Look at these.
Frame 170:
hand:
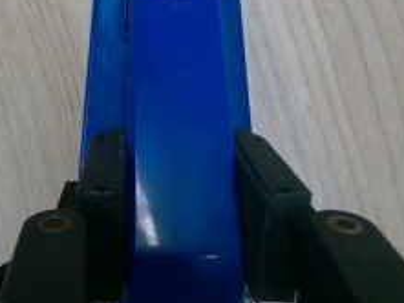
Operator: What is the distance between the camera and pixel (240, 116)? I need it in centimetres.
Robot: 11.5
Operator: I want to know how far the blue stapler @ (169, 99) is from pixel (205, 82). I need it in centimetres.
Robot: 1.0
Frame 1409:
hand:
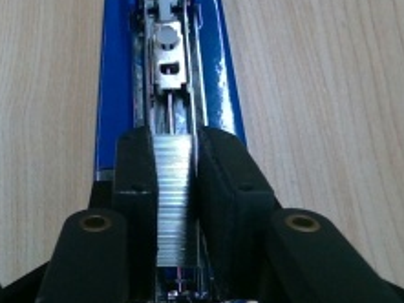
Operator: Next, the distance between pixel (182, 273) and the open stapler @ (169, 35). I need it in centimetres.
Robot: 7.8
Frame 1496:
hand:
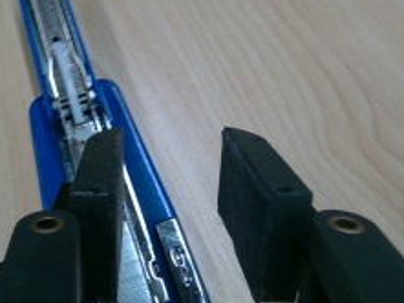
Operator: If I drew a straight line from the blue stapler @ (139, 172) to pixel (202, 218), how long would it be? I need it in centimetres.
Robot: 3.5
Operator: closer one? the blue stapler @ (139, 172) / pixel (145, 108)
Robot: blue stapler @ (139, 172)
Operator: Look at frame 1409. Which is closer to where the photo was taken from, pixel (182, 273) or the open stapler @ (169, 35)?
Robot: pixel (182, 273)
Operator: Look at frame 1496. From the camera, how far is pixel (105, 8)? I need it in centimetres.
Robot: 24.1
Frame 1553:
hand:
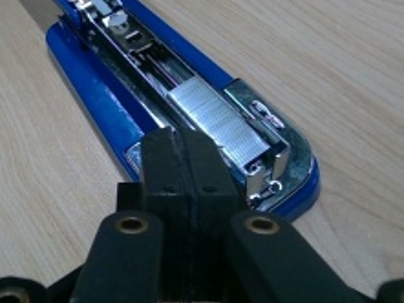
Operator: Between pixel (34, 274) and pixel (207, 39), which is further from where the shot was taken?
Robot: pixel (207, 39)
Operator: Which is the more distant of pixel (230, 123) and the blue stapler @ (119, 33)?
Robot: blue stapler @ (119, 33)
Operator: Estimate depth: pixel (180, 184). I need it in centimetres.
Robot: 7.3
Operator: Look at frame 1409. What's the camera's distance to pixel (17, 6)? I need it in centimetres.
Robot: 16.6
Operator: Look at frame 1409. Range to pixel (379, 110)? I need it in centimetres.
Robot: 16.9
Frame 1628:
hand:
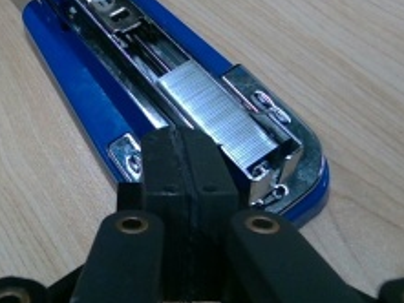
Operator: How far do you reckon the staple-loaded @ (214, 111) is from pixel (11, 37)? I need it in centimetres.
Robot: 11.1
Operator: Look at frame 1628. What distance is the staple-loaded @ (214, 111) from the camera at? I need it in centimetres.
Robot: 10.5
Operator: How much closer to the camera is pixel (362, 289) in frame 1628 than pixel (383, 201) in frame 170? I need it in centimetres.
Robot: 2.8
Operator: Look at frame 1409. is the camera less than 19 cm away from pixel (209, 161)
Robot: Yes.
